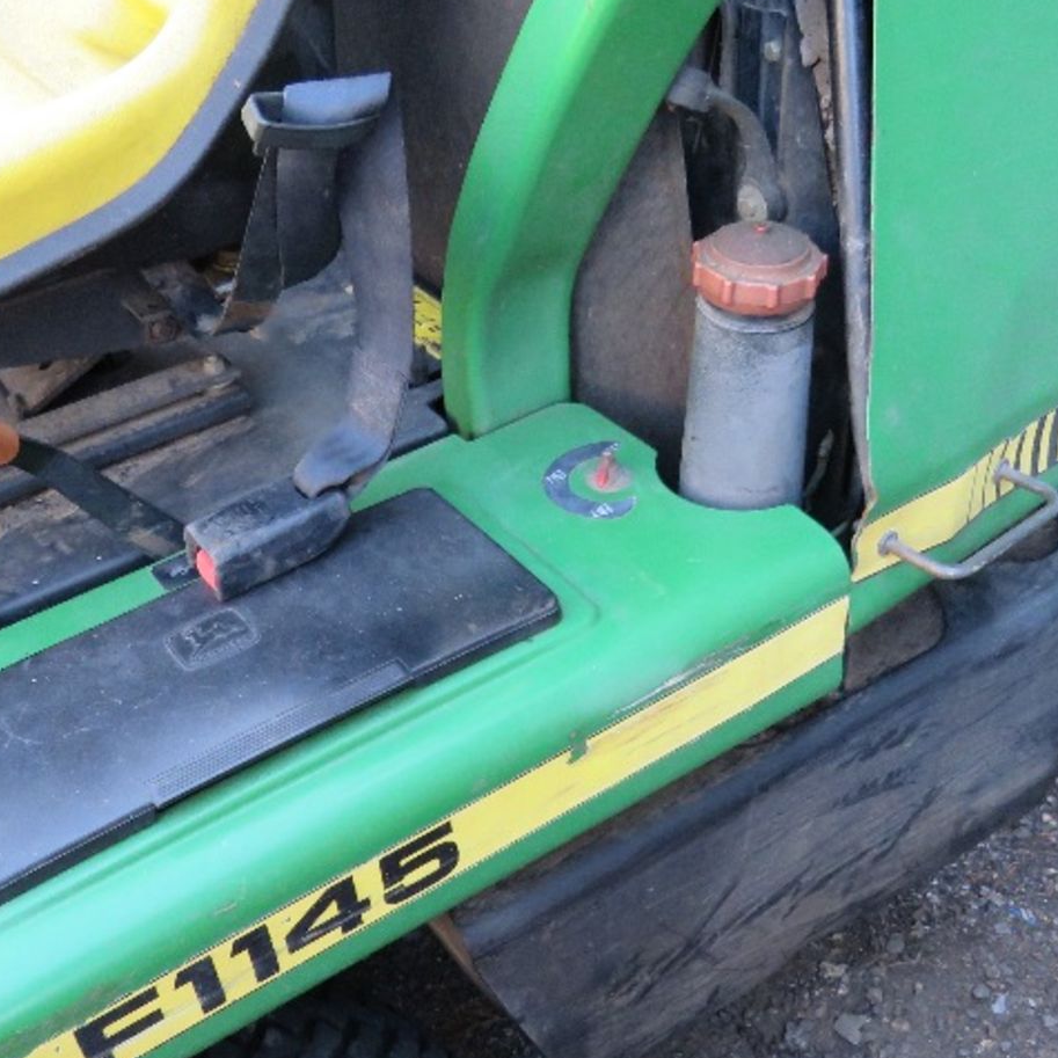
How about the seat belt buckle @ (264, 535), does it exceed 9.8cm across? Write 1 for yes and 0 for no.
0
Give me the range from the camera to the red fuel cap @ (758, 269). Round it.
116cm
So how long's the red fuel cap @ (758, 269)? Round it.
8cm
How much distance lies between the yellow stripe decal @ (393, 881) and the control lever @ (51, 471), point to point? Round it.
32cm
